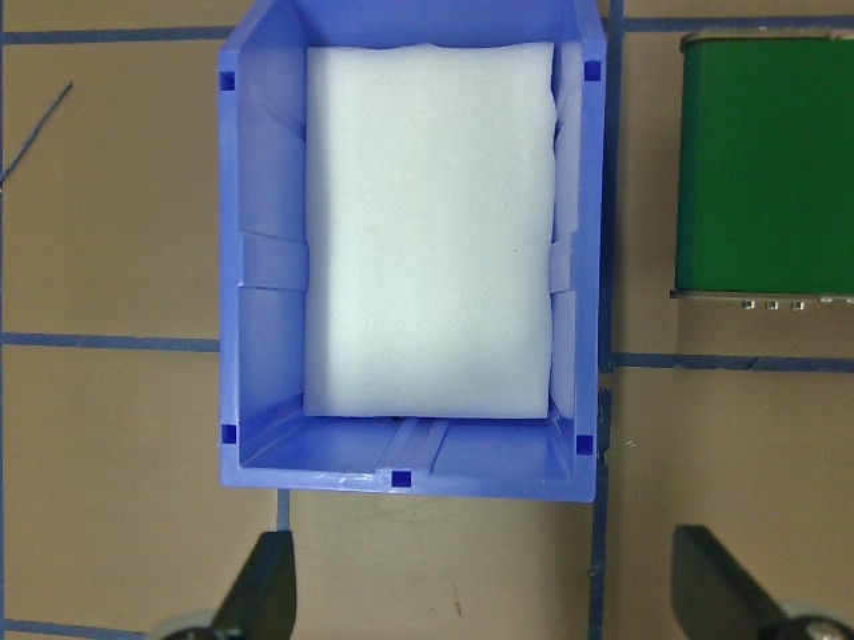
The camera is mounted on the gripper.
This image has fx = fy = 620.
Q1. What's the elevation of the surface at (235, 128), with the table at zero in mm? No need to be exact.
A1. 134 millimetres

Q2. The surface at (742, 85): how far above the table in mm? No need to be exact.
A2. 71 millimetres

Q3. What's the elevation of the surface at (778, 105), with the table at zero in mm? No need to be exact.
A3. 71 millimetres

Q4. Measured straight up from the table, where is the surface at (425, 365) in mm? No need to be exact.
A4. 34 millimetres

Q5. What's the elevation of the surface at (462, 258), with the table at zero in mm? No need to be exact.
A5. 31 millimetres

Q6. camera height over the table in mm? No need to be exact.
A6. 454 millimetres

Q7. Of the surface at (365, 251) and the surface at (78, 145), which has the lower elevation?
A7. the surface at (78, 145)

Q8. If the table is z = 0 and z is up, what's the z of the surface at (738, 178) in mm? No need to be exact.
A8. 71 millimetres

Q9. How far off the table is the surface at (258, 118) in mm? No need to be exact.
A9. 109 millimetres

